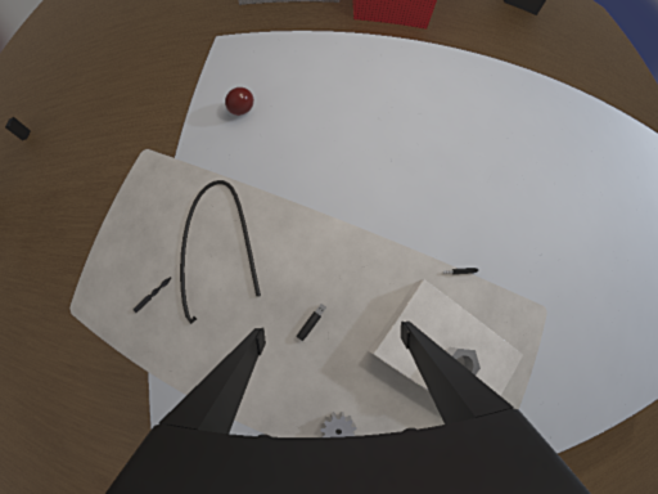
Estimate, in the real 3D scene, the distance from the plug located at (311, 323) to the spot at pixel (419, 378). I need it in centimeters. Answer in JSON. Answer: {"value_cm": 13.4}
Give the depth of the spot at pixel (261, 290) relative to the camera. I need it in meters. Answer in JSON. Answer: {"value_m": 0.341}
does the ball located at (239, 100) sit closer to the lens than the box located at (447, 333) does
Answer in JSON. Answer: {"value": false}
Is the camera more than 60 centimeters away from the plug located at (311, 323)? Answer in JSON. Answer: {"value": false}
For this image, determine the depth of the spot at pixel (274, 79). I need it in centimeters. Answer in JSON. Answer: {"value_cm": 41.7}
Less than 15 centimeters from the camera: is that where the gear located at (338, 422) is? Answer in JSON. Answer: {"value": false}
